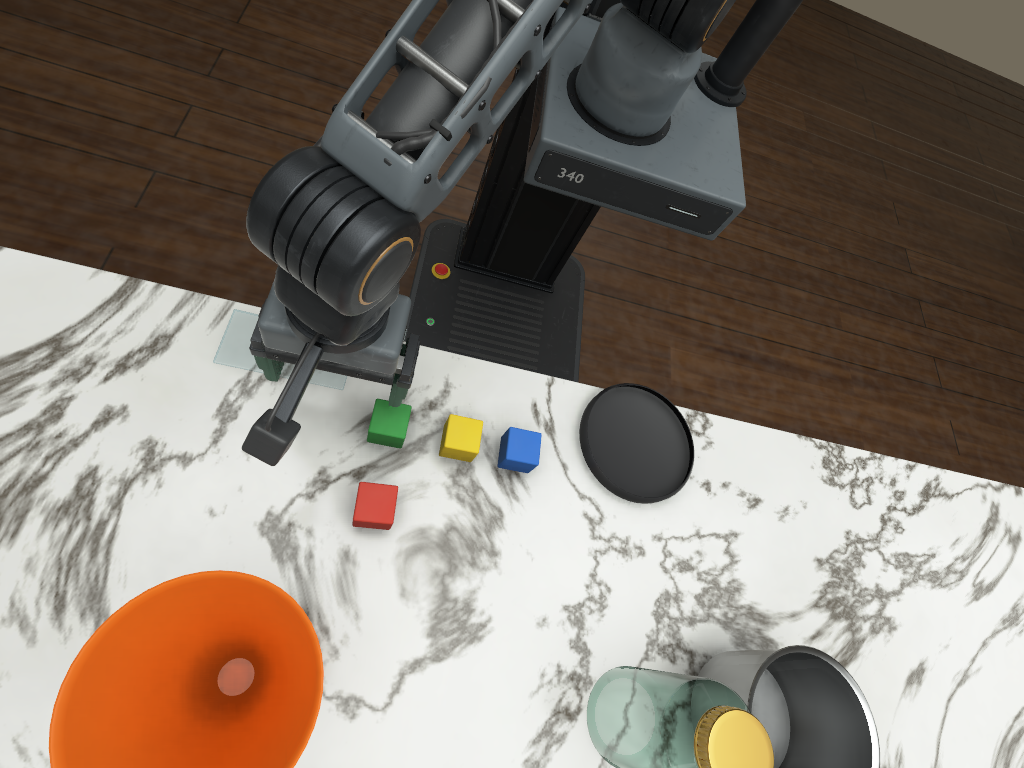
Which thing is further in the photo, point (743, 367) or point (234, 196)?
point (743, 367)

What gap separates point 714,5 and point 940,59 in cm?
401.6

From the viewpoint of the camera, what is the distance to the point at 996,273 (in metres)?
2.552

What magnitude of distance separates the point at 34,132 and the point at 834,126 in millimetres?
3197

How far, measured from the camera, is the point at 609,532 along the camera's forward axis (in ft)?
1.797

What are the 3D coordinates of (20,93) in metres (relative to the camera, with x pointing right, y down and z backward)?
(-1.382, -0.817, -1.510)

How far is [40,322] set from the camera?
475 mm

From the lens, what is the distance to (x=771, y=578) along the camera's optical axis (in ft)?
1.900

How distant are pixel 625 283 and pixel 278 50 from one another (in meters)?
1.434

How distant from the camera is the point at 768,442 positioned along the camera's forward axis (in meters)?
0.651

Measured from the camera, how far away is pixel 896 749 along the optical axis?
21.37 inches

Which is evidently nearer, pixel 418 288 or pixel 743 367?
pixel 418 288

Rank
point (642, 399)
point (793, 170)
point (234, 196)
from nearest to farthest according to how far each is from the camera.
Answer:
point (642, 399) → point (234, 196) → point (793, 170)

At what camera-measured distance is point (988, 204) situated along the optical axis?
2.787 meters

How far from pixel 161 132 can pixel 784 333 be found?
2.158 meters

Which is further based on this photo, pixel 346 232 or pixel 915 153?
pixel 915 153

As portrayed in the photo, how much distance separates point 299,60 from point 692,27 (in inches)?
67.93

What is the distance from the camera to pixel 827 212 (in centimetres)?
236.4

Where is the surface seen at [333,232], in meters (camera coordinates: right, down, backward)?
(-0.090, -0.077, -0.272)

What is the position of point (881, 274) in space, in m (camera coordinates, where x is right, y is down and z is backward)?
(1.580, -0.468, -2.297)

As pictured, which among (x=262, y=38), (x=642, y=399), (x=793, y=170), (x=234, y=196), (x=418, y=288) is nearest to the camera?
(x=642, y=399)

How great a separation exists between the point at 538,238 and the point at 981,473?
1.950 m

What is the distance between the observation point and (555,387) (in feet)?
1.959
